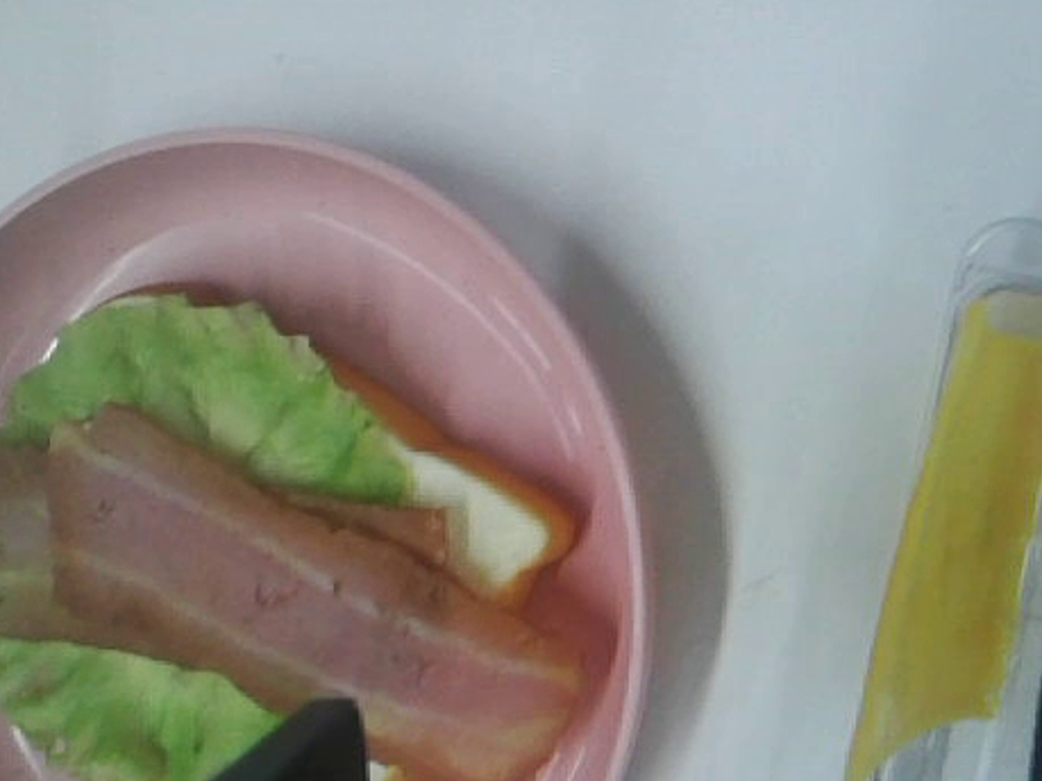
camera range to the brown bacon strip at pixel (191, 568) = 10 inches.
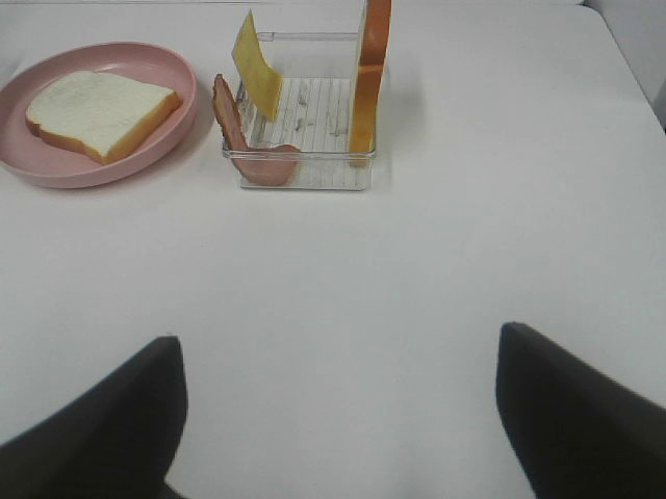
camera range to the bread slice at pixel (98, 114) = 20 inches.
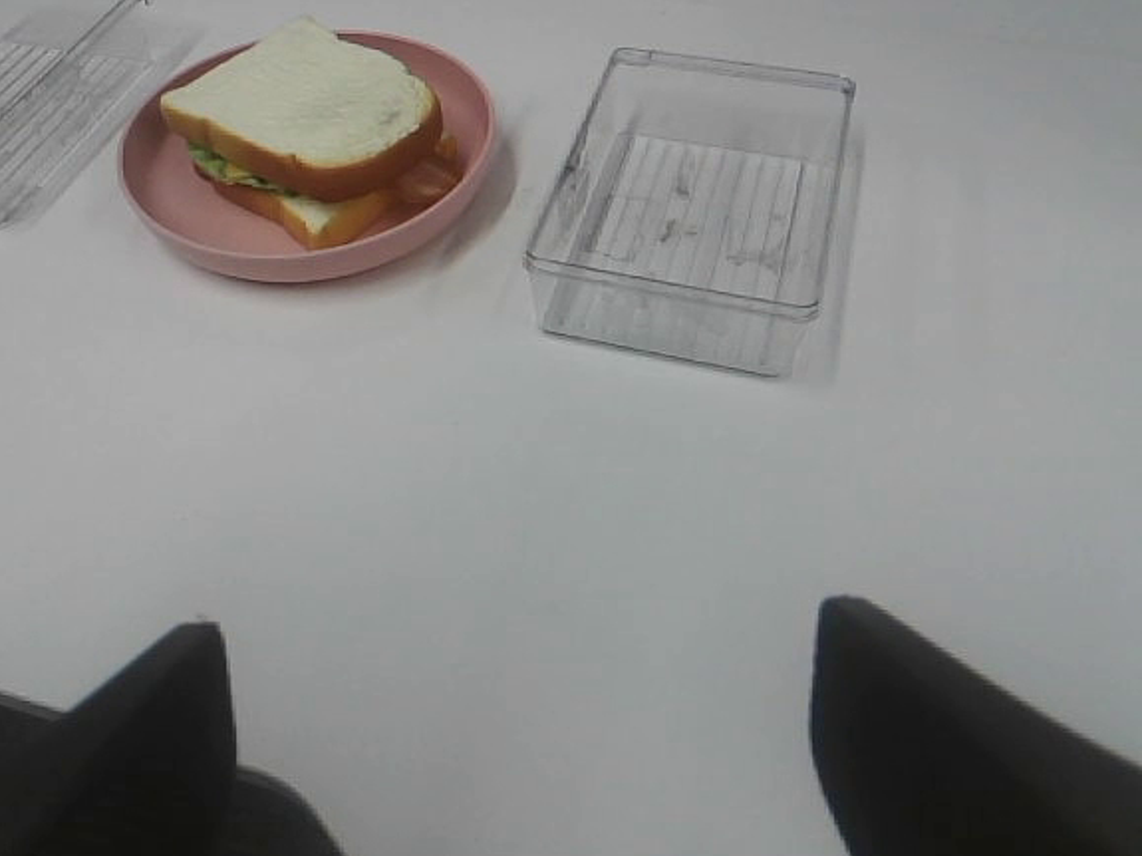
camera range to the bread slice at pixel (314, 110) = 20 inches.
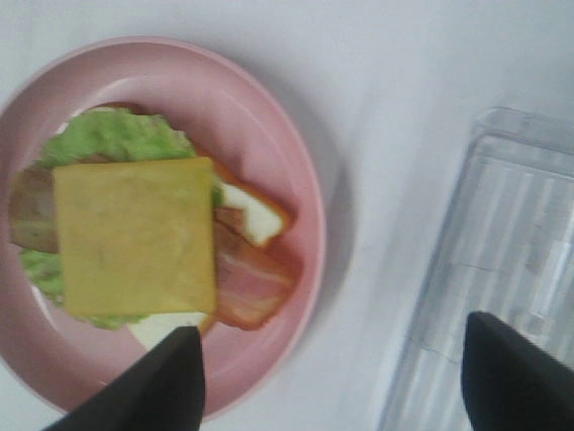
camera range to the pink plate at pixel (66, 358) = 12 inches.
